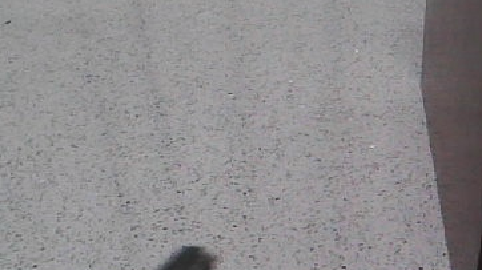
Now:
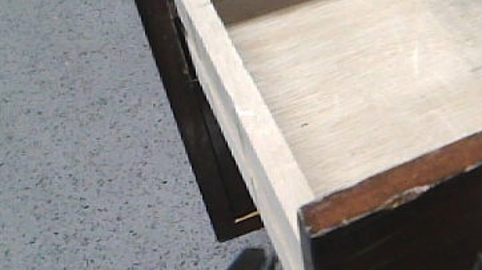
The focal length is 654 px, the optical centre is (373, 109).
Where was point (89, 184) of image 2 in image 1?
[350, 244]
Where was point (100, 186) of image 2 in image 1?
[359, 251]
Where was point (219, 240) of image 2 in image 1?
out of view
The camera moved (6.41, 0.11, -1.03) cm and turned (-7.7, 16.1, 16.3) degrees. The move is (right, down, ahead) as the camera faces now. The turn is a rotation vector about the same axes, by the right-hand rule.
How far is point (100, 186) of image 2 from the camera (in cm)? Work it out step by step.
In image 1: (359, 251)
Lens distortion: small
Without the rotation = (359, 251) rotated by (7.7, -16.1, -16.3) degrees = (203, 190)
Shift in x = 203 − 100 = 103 px
Pixels from centre = 203 − 373 = -170 px
Depth = (focal length × move right − pixels from centre × move ahead) ÷ shift = (654 × 6.41 − (-170) × (-1.03)) ÷ 103 = (4192.14 − 175.1) ÷ 103 = 4017.04 ÷ 103 = 39.0 cm
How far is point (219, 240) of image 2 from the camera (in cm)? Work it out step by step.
In image 1: out of view, so can't triangulate
Depth by eye ≈ 36.6 cm
